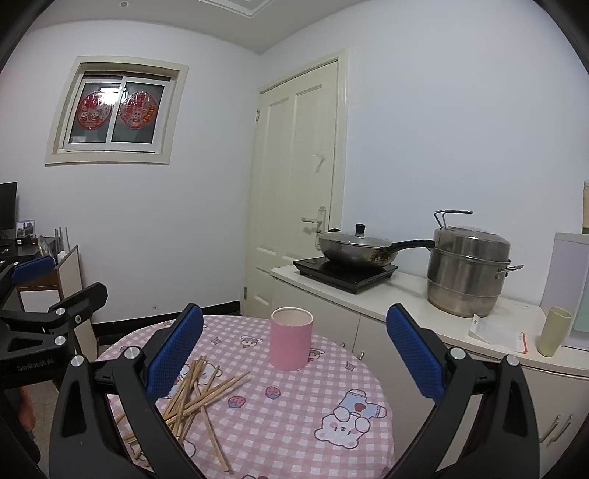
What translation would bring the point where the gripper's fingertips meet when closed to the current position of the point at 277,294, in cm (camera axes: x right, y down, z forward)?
(-5.8, 15.7, 68.1)

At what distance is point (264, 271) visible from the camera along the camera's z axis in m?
1.703

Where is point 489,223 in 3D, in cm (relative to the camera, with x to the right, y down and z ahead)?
(75.8, -6.8, 63.7)

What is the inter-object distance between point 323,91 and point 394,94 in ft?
1.608

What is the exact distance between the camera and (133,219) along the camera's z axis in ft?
4.233

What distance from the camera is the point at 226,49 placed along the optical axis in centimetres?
143.3

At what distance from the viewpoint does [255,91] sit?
171.8cm

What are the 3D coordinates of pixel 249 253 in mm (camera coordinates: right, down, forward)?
(-359, 103, 1833)

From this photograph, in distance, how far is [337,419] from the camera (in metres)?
0.265

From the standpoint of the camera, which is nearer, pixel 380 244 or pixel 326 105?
pixel 380 244

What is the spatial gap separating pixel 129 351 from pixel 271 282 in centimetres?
159.8

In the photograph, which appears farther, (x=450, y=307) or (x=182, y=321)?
(x=450, y=307)

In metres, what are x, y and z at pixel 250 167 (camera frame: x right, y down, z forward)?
(-0.345, -0.599, 1.774)

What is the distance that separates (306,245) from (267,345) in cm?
93.0

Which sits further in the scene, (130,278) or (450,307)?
(130,278)

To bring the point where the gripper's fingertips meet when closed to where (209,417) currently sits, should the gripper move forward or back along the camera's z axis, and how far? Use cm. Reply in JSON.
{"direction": "forward", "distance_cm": 11.7}

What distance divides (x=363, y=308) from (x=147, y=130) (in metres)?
1.764

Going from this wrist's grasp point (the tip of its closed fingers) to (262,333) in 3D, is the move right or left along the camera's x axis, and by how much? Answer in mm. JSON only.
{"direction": "left", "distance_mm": 76}

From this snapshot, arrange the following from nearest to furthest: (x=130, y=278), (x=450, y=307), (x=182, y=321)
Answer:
(x=182, y=321) < (x=450, y=307) < (x=130, y=278)

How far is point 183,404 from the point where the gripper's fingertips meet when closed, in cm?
30.1

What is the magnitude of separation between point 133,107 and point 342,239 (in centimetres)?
172.2

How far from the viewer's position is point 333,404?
29.9 centimetres

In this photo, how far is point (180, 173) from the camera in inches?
57.84

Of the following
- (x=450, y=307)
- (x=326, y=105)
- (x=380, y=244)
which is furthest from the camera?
(x=326, y=105)

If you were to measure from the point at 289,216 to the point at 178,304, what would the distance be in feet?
3.651

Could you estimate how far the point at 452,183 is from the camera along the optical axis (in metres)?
0.743

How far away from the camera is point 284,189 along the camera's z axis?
1494 mm
